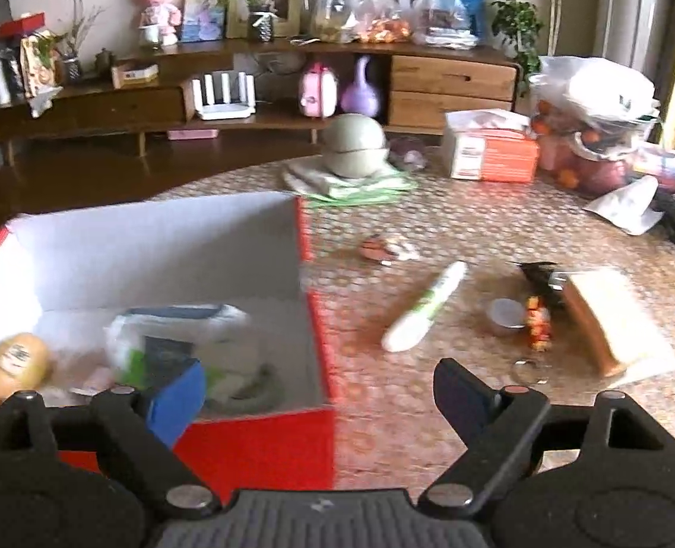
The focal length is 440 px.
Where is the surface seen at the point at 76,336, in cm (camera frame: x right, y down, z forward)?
(-24.4, 6.1, 36.5)

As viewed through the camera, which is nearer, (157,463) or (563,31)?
(157,463)

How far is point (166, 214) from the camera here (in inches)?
13.84

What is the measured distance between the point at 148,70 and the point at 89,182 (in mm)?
547

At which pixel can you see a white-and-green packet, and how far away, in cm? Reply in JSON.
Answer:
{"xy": [182, 338], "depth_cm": 28.3}

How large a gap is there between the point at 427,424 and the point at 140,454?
0.276 m

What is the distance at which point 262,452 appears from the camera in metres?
0.210

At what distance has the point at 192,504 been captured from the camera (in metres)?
0.057

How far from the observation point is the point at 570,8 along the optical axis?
144.9 centimetres

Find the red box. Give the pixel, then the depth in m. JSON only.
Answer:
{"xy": [266, 443], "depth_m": 0.206}

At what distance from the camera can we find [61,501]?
51 millimetres

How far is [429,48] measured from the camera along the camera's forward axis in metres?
1.578

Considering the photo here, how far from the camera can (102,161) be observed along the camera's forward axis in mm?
1852

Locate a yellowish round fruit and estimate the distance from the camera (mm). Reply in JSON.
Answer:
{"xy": [16, 361], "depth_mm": 270}

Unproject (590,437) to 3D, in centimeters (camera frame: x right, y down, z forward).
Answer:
(4.9, 3.2, 7.2)

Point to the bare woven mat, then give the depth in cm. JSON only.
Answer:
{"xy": [384, 433], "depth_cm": 30.7}

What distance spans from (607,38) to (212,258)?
1.856 m

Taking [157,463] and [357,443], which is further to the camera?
[357,443]

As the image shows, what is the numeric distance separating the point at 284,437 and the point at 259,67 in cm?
197.3

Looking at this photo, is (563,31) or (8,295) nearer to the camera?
(8,295)

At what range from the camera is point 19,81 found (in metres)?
1.636

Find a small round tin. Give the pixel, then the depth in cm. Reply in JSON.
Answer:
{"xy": [505, 315], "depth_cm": 38.6}

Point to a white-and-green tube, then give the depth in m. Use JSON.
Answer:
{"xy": [423, 308], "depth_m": 0.388}
